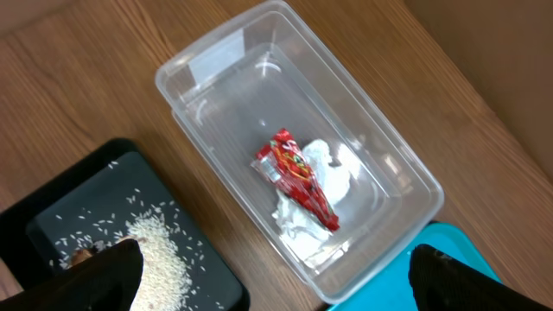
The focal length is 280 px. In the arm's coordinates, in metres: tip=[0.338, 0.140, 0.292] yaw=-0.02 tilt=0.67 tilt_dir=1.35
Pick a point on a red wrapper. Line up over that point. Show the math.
Red wrapper: pixel (281, 164)
Going straight down, the gripper lands at: (243, 222)
Error right in the picture ≈ 0.041 m
Error up in the picture ≈ 0.071 m
Picture right, in the arm's axes = (cos(yaw), sin(yaw)) = (cos(-0.02), sin(-0.02)) = (1.000, -0.020)
Picture up, in the arm's axes = (-sin(yaw), cos(yaw)) = (0.020, 1.000)
Move = error right × picture right + error up × picture up = 0.041 × (1.000, -0.020) + 0.071 × (0.020, 1.000) = (0.042, 0.070) m
New position = tip + move = (0.338, 0.140) + (0.042, 0.070) = (0.380, 0.210) m
Distance to move = √(0.042² + 0.070²) = 0.082 m
Already lined up (within 0.02 m)? 0.082 ≥ 0.02, so no
